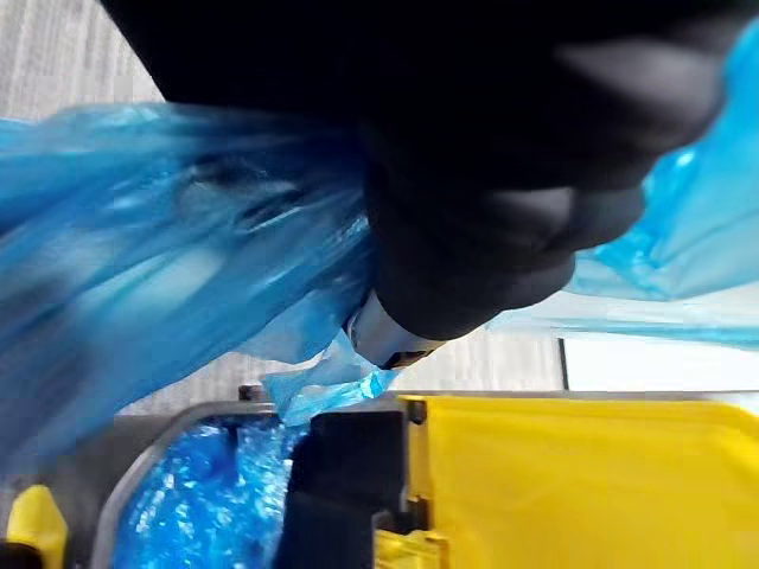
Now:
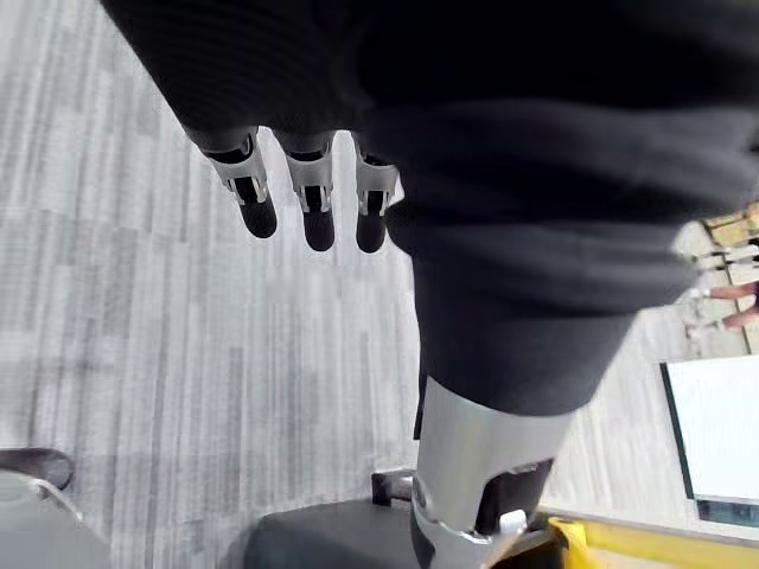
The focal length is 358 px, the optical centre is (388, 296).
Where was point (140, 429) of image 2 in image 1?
out of view
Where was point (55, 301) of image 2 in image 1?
out of view
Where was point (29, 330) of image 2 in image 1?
out of view
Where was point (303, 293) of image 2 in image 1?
hidden
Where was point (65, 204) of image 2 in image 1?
out of view
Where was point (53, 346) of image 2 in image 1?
out of view
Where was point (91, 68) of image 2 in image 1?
out of view
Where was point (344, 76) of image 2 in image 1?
on the gripper
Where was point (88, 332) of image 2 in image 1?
out of view
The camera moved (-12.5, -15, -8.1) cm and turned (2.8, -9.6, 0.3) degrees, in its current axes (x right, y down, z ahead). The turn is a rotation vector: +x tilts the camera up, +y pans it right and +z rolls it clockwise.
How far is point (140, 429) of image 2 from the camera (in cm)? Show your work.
Same point in image 1: out of view, so can't triangulate
Depth: about 48.3 cm
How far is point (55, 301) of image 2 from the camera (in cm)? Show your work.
Same point in image 1: out of view, so can't triangulate
Depth: about 45.2 cm
